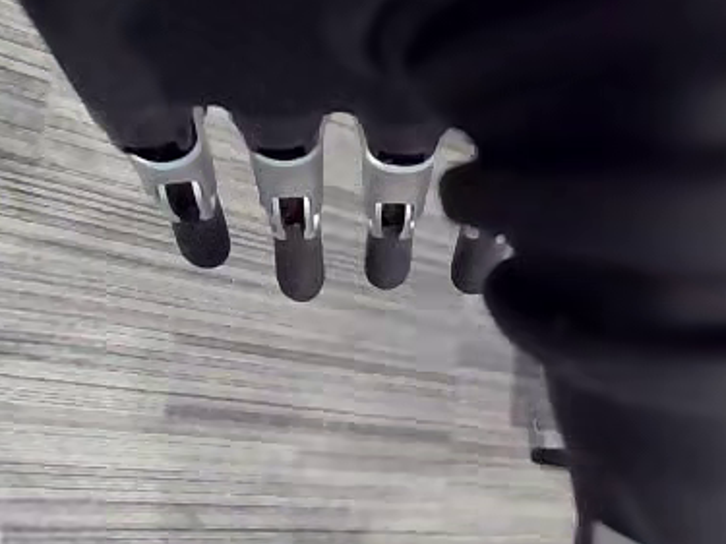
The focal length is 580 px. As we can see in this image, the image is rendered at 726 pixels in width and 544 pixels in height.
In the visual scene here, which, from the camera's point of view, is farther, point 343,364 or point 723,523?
point 343,364

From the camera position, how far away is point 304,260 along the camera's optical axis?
0.591 ft

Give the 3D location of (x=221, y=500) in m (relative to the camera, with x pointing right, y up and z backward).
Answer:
(-0.136, -0.222, -0.544)

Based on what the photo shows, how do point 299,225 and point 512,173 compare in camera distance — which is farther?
point 299,225

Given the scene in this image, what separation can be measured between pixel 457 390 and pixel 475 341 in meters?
0.07

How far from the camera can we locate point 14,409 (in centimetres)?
48.4

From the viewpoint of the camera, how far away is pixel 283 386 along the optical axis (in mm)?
594

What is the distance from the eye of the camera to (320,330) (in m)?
0.63

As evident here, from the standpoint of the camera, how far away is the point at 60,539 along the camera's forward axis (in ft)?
1.58

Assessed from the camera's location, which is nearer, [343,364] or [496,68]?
[496,68]

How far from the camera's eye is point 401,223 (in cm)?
17.5

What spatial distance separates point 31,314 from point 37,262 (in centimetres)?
4.5

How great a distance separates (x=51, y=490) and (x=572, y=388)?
0.54 meters

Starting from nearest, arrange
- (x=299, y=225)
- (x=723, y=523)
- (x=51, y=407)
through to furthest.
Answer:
(x=723, y=523)
(x=299, y=225)
(x=51, y=407)

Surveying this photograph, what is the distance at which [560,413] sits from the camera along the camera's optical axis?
2.82 inches

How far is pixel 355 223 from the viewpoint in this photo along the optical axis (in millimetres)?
670

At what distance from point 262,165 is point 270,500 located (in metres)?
0.49

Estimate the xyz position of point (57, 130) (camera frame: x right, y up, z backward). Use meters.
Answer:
(-0.268, 0.121, -0.546)

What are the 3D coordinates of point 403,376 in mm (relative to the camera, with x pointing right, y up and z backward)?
(49, -122, -662)

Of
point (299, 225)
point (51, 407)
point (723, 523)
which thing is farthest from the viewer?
point (51, 407)

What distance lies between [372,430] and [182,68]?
58.0cm

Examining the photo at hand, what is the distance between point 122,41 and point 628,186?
7.0 centimetres

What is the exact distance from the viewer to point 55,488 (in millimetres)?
486
